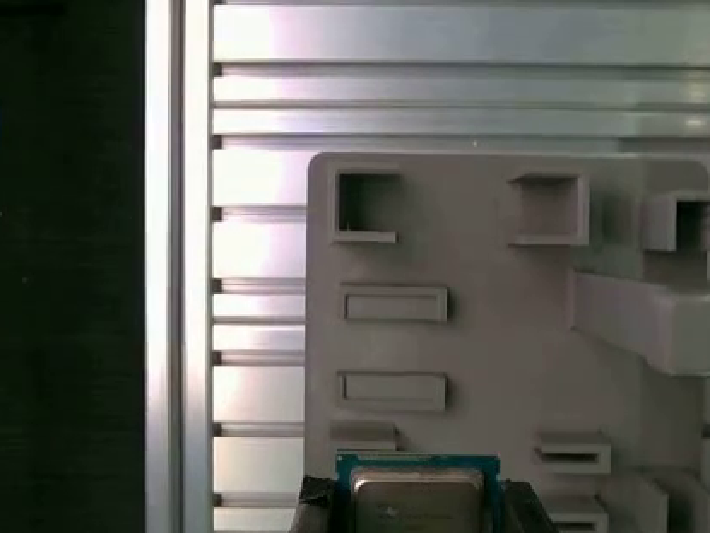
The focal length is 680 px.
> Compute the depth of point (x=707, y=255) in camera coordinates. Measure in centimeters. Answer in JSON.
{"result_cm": 36.2}
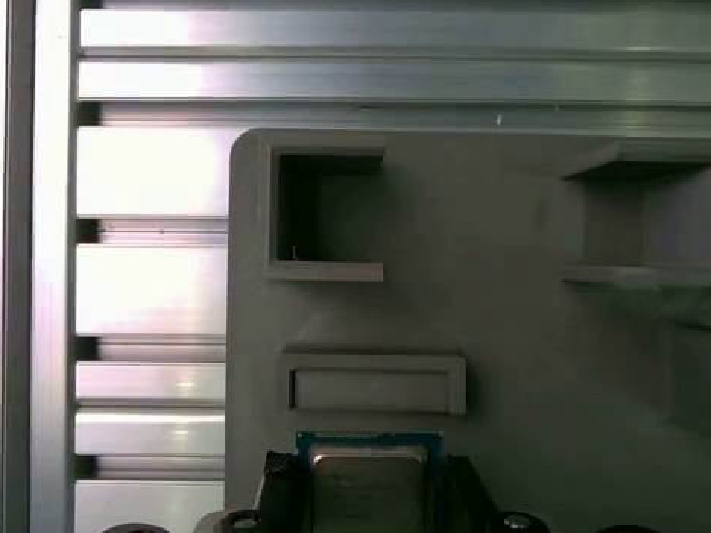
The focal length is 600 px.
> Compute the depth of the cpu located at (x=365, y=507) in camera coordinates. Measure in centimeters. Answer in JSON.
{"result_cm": 14.8}
